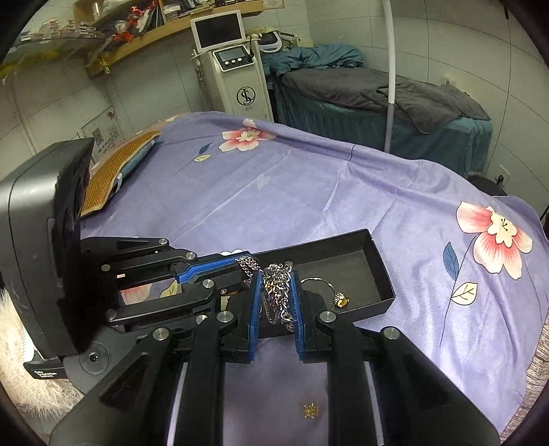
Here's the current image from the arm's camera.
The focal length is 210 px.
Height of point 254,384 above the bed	0.000 metres
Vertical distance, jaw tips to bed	0.119 metres
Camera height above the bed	0.236 metres
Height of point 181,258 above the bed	0.137 metres
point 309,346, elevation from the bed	0.155 metres
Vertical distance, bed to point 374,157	0.024 metres
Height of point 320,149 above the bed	0.019 metres
